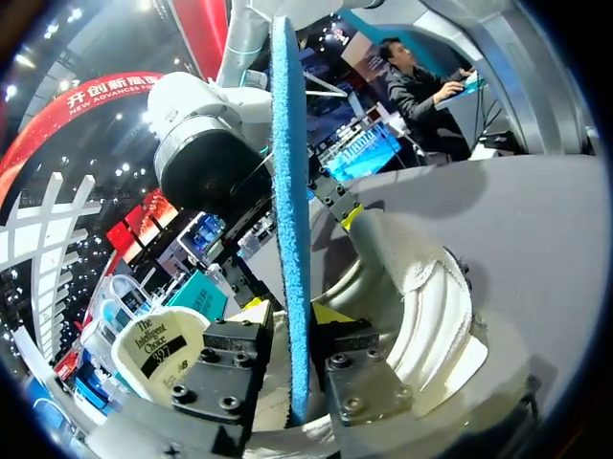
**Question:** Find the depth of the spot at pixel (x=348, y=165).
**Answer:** approximately 231.4 cm

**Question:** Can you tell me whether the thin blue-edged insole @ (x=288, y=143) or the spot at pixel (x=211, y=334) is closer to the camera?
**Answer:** the thin blue-edged insole @ (x=288, y=143)

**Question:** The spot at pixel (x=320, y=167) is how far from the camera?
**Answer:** approximately 14.8 cm

